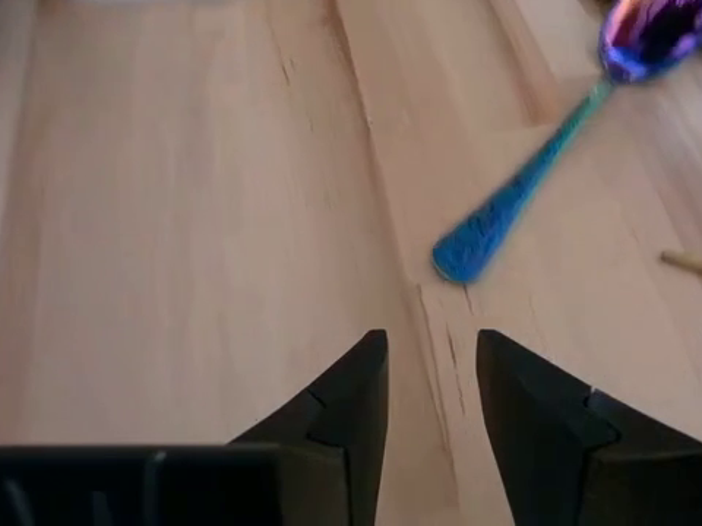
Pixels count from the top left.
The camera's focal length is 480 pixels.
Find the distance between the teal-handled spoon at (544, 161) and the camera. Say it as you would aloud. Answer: One hundred ninety-five millimetres.
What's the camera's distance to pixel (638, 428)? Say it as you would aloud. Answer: Fifty-nine millimetres.
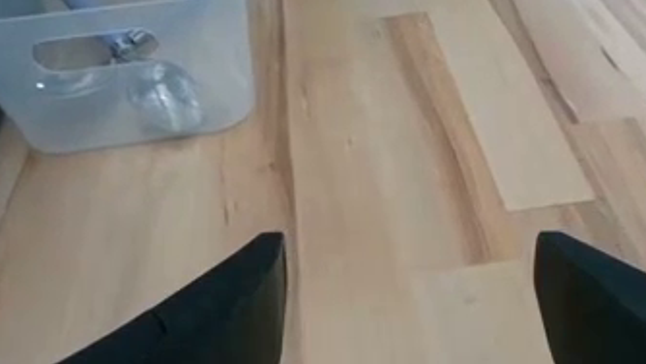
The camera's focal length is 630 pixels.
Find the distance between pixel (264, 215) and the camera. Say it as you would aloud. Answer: Two hundred ninety-two millimetres.
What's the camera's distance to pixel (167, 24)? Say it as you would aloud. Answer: Two hundred eighty-seven millimetres.
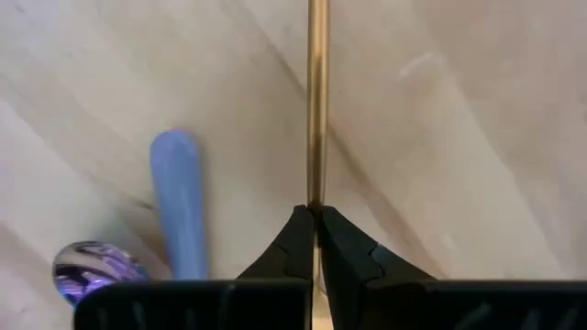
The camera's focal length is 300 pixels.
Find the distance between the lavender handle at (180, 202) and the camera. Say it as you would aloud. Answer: One hundred eighteen millimetres.
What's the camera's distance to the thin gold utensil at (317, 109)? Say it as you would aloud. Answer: One hundred eight millimetres.
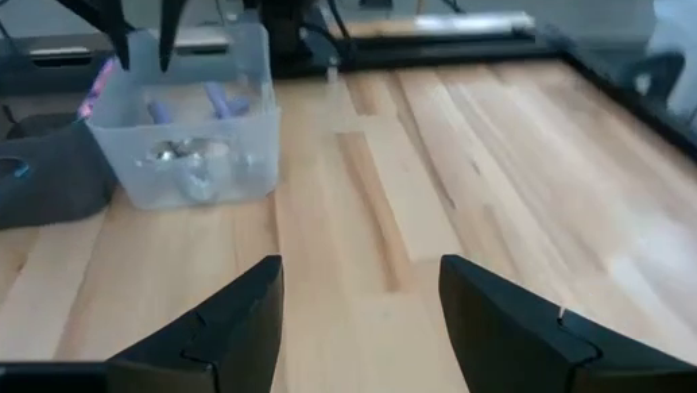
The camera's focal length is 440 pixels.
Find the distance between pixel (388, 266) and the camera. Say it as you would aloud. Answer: Three hundred twenty millimetres.
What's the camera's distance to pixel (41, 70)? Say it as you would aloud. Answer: Four hundred forty millimetres.
